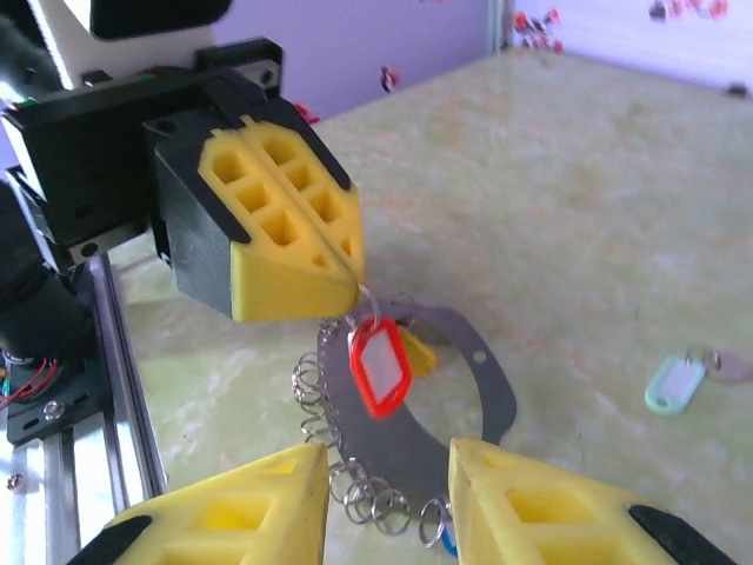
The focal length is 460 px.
Input: To bring the camera into contact with one of the red key at [380, 364] or the yellow key at [418, 351], which needs more travel?
Output: the yellow key
Input: To bring the camera into contact with one of the yellow key at [418, 351] or the red key at [380, 364], which needs less travel?
Output: the red key
